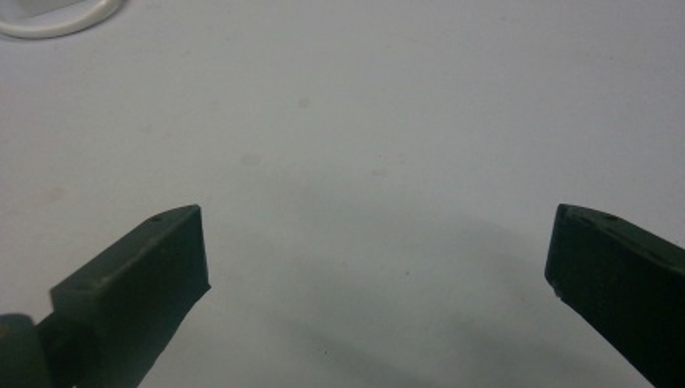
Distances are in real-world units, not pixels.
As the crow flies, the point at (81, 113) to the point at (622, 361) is 26 centimeters.
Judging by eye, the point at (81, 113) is 19 centimeters from the camera.
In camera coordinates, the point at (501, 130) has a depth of 16 centimeters.
